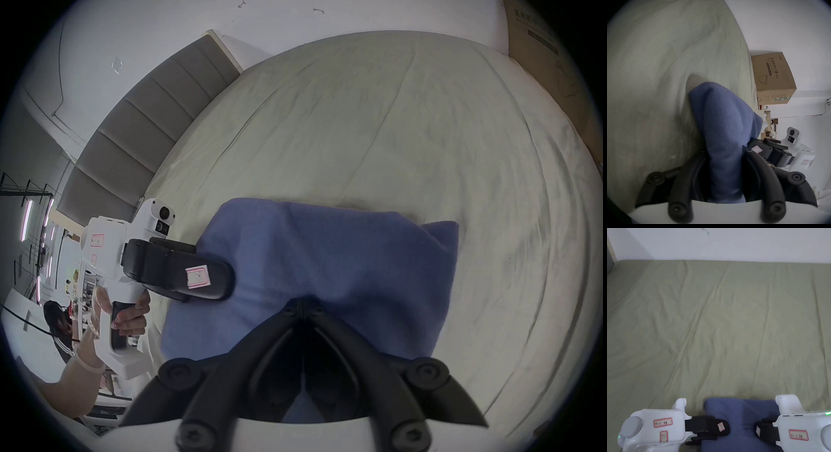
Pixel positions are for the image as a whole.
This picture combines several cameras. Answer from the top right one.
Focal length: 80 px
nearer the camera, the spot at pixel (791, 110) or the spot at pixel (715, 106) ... The spot at pixel (715, 106).
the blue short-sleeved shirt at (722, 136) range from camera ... 0.074m.
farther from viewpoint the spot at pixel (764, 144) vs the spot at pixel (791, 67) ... The spot at pixel (791, 67).
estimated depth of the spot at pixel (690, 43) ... 0.073m.
